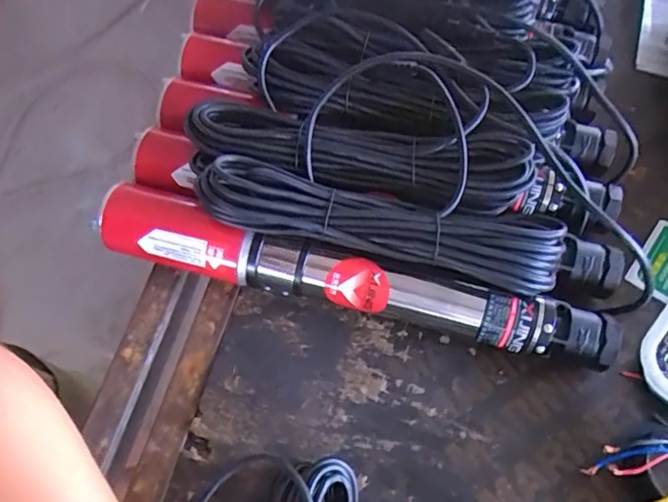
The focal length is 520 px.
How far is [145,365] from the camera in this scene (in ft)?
1.783

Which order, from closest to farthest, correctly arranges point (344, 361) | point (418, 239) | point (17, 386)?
point (17, 386) → point (418, 239) → point (344, 361)

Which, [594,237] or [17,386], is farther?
[594,237]

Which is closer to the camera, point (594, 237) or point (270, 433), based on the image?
point (270, 433)

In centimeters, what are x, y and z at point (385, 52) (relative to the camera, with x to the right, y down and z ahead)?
(5.6, -21.7, 57.3)

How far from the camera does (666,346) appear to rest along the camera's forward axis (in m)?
0.535

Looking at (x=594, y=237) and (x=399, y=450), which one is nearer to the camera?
(x=399, y=450)

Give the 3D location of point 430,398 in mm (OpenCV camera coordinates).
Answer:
(95, 146, 520)

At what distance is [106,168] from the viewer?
180.2 cm

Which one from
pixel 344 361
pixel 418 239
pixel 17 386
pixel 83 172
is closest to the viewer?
pixel 17 386

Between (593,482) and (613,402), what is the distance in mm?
80

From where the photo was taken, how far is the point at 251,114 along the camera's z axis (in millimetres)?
565

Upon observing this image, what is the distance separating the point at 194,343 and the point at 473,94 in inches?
15.39

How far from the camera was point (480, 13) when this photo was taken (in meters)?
0.600

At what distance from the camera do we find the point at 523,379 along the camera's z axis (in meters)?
0.524

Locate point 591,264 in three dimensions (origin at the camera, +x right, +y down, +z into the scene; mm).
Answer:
(265, 13, 538)

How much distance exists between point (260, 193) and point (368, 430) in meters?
0.250

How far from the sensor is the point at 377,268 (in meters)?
0.515

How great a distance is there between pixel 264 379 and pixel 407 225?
21.1 cm

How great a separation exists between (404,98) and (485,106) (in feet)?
0.282

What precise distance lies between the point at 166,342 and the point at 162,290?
63 millimetres

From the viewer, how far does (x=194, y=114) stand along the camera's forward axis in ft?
1.773

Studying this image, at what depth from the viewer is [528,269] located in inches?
18.92
